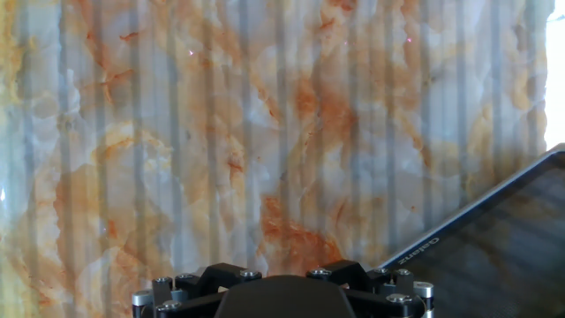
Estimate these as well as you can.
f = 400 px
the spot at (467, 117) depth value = 44.6 centimetres
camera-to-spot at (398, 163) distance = 44.7 centimetres
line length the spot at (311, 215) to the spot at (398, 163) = 11.3 centimetres
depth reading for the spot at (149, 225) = 44.4 centimetres
